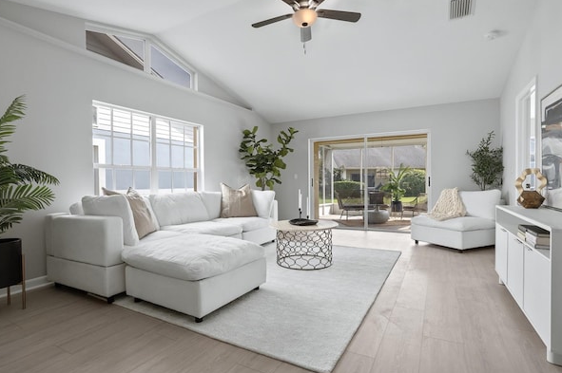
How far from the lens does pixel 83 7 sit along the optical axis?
3241 mm

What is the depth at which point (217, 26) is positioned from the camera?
4.06 meters

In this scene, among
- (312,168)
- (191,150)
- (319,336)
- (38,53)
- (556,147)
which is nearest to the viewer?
(319,336)

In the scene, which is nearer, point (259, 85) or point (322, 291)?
point (322, 291)

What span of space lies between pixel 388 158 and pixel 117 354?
563 centimetres

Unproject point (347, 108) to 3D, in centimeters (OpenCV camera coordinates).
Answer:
(131, -154, 611)

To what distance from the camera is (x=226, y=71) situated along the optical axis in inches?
203

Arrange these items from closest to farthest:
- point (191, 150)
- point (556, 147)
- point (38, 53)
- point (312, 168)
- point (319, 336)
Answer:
point (319, 336)
point (556, 147)
point (38, 53)
point (191, 150)
point (312, 168)

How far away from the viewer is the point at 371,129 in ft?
20.2

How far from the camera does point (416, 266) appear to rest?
361cm

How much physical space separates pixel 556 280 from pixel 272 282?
2088 mm

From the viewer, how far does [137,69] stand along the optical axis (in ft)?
13.1

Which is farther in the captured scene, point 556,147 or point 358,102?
point 358,102

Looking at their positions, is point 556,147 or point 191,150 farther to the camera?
point 191,150

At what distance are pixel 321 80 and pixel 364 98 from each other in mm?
962

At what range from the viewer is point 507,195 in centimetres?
462

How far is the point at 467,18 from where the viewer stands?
141 inches

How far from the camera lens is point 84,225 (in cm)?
259

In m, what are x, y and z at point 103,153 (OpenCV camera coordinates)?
(-2.21, -0.41, 3.76)

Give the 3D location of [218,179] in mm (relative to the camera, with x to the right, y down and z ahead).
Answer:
(-1140, -117, 5523)

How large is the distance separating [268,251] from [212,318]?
2207 millimetres

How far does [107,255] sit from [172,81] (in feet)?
10.3

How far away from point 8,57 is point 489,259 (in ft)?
18.7
